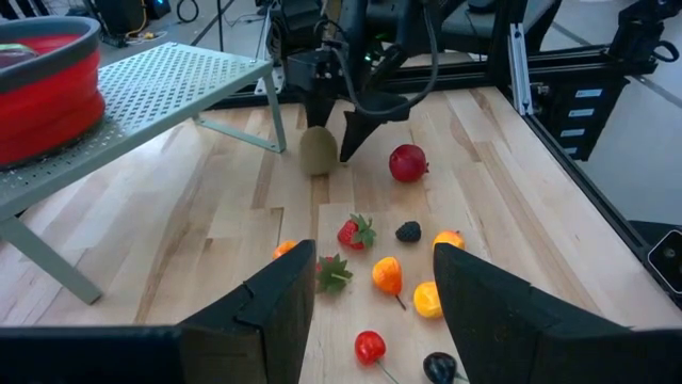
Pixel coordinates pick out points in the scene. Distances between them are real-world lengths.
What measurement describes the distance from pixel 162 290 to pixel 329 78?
29.0cm

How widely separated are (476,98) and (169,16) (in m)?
4.471

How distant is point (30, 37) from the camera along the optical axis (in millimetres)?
354

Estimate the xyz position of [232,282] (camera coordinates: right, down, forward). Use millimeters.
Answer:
(-114, 89, 352)

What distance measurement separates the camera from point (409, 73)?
2.164ft

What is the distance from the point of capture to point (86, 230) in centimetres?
42.6

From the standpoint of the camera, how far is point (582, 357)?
0.049 metres

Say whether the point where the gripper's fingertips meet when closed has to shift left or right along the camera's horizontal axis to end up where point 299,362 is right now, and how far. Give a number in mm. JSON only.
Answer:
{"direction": "left", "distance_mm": 21}

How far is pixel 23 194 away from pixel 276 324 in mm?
312

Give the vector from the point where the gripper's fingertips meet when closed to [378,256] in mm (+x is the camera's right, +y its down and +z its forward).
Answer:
(26, 45, 253)

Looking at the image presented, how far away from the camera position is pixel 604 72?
61.8 cm

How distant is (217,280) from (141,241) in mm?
125

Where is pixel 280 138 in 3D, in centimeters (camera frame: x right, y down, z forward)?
(-9.3, -8.4, 50.8)

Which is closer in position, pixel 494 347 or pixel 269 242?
pixel 494 347

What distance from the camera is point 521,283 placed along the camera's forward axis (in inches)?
3.01

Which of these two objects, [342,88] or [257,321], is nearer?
[257,321]

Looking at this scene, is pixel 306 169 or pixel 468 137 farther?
pixel 468 137

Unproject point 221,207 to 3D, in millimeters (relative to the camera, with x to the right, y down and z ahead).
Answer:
(-157, 16, 441)

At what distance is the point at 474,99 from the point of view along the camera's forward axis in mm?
600

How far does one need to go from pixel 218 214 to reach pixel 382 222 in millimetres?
203

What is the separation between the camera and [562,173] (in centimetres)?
43.7

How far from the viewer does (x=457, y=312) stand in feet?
0.290

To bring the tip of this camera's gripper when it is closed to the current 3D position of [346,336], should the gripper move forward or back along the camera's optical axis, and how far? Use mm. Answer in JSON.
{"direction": "forward", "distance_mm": 190}

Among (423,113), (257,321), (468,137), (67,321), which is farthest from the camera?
(423,113)

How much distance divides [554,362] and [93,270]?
453 millimetres

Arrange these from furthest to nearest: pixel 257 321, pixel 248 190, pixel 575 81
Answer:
1. pixel 575 81
2. pixel 248 190
3. pixel 257 321

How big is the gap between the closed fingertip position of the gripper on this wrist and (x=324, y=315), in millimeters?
229
